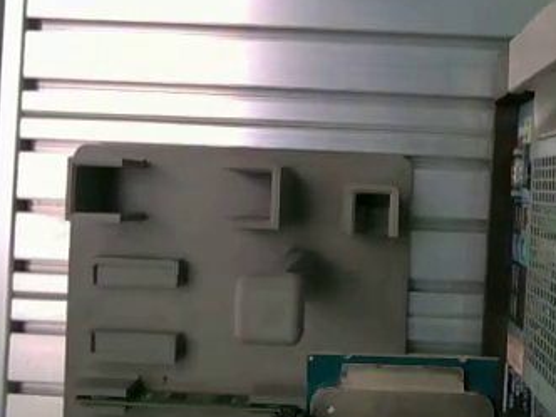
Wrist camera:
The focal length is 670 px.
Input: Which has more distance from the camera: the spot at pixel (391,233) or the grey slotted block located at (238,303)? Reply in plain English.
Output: The spot at pixel (391,233), I'd say.
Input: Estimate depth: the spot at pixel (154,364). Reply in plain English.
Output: About 43.0 cm from the camera.
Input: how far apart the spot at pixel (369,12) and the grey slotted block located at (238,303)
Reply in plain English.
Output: I'd say 22.4 cm.
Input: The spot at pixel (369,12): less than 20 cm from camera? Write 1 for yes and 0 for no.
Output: 0
